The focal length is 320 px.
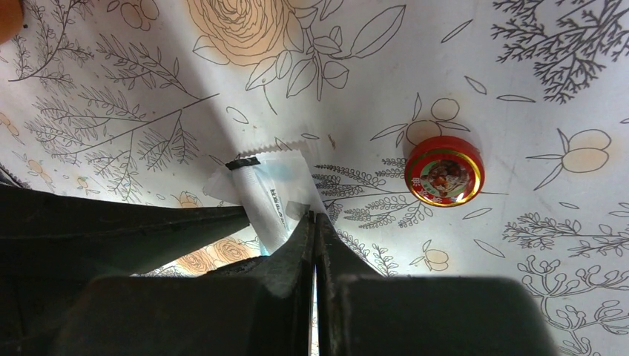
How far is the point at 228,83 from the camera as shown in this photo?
12.6 centimetres

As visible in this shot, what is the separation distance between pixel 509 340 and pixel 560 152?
9.2cm

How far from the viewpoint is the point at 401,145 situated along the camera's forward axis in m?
0.116

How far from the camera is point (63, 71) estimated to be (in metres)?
0.156

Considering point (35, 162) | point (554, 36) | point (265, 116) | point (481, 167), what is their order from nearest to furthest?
point (554, 36), point (481, 167), point (265, 116), point (35, 162)

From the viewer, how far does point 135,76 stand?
0.141m

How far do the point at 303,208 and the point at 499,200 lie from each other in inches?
3.12

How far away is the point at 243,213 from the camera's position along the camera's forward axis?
15.6 cm

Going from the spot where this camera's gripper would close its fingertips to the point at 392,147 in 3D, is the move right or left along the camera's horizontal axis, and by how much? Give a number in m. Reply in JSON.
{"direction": "right", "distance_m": 0.028}

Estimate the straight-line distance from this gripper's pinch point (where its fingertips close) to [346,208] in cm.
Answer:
1.6

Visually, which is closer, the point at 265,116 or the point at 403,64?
the point at 403,64

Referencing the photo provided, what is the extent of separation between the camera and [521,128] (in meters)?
0.098

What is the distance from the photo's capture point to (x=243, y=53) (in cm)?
11.6

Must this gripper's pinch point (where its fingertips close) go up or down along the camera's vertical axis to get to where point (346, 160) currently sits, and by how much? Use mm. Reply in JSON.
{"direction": "up", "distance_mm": 27}

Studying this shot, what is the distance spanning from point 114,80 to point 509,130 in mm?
164

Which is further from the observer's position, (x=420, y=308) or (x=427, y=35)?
(x=427, y=35)

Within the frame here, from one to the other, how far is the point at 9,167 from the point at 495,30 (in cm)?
32.1

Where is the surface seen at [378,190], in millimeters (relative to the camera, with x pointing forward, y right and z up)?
(131, 25, -3)

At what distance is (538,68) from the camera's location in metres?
0.087

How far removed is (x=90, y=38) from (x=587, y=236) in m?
0.211

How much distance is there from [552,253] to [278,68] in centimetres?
12.3

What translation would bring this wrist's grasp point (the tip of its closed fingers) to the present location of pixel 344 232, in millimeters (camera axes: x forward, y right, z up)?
(3, 14, -6)

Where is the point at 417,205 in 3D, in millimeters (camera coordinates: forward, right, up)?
(128, 40, -9)

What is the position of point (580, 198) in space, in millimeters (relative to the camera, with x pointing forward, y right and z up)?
(104, 86, -5)

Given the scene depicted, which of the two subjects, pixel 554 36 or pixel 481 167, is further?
pixel 481 167

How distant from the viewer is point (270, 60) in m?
0.114

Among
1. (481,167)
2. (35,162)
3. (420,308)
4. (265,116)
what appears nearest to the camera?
(420,308)
